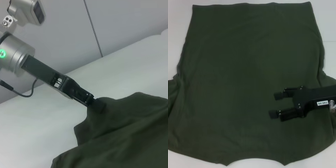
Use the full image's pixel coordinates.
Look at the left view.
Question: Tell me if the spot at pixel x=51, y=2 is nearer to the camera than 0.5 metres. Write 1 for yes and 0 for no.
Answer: 0

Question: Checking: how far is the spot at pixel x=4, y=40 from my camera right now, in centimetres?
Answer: Looks like 46.8 centimetres.

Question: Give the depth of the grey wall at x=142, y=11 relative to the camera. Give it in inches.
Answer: It's roughly 32.8 inches from the lens.

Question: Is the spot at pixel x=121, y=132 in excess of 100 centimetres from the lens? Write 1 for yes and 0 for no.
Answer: 0

